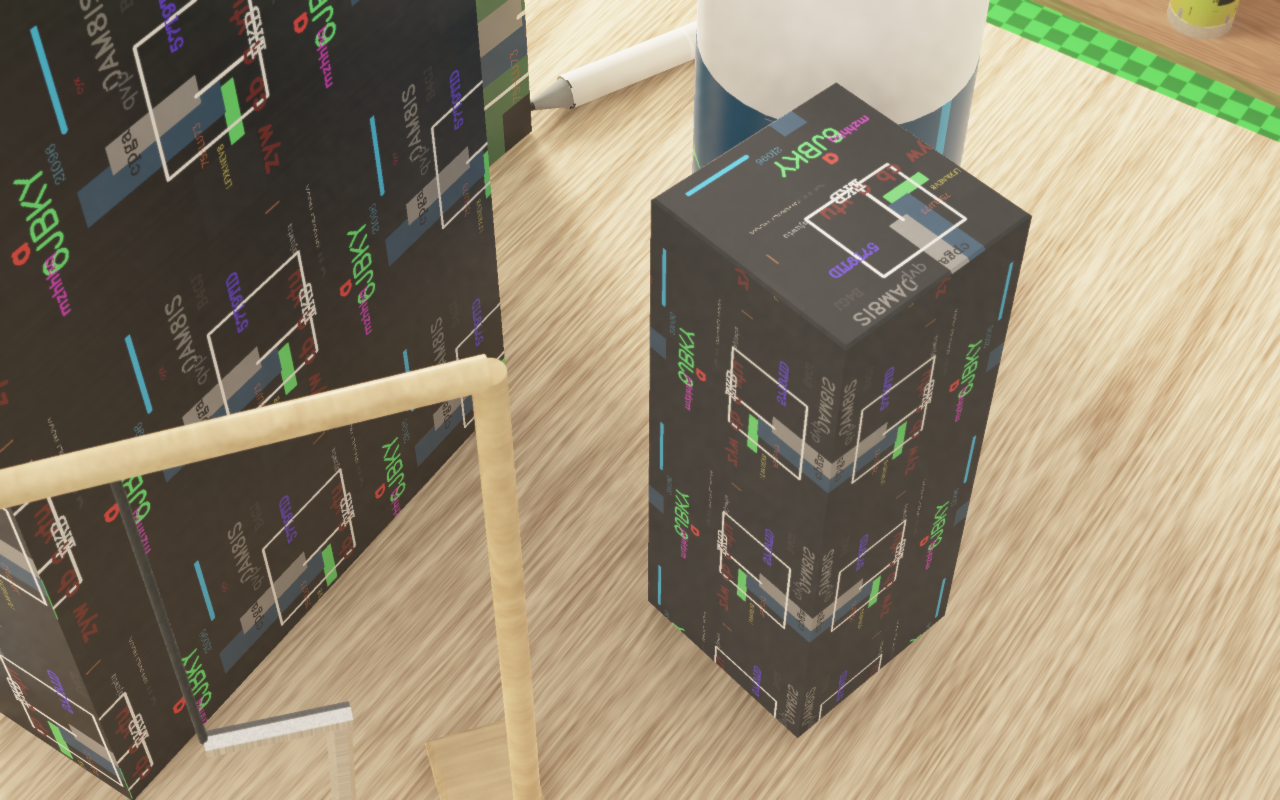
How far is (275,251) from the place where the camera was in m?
0.535

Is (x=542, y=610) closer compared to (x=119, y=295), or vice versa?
(x=119, y=295)

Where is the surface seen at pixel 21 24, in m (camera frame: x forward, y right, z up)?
(0.414, -0.133, 0.081)

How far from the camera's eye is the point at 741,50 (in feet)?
1.853

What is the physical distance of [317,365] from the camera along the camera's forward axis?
581 mm

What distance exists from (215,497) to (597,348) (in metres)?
0.198

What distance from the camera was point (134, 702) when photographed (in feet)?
1.887

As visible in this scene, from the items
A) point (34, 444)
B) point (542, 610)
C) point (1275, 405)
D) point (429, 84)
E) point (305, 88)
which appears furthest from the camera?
point (1275, 405)

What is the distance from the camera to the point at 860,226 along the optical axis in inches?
19.60

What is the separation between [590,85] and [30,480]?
19.36 inches

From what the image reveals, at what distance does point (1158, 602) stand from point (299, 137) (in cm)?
32.7

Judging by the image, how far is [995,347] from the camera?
1.762ft

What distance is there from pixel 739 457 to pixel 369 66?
0.492 feet

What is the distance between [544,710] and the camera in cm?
62.2

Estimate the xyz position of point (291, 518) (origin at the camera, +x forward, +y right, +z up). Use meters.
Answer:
(0.608, -0.110, -0.037)

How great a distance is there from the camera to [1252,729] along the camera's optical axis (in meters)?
0.618

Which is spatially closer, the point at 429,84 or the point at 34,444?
the point at 34,444
